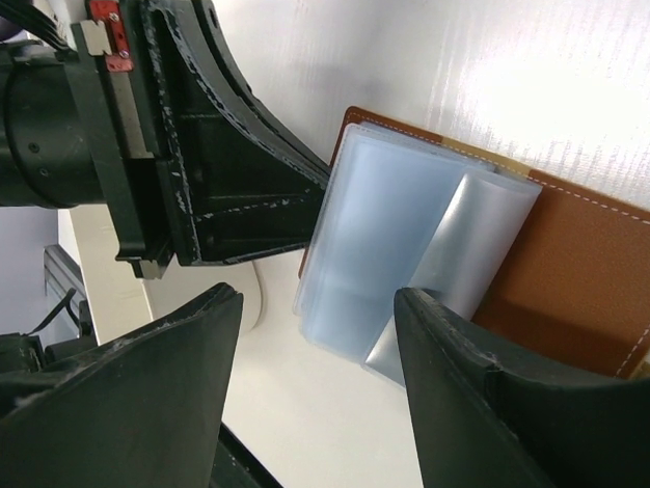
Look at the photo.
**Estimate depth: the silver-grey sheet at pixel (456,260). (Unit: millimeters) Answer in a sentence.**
The camera is separated from the silver-grey sheet at pixel (456,260) by 146 mm.

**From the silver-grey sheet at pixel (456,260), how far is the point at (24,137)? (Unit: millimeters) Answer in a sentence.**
The vector from the silver-grey sheet at pixel (456,260) to the point at (24,137) has a length of 165 mm.

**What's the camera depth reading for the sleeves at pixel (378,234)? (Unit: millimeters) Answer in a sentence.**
The camera is separated from the sleeves at pixel (378,234) by 160 mm.

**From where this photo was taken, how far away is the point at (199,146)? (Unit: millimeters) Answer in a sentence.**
The camera's distance to the point at (199,146) comes out to 156 mm.

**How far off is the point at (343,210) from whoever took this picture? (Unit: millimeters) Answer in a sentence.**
The camera depth at the point at (343,210) is 163 mm.

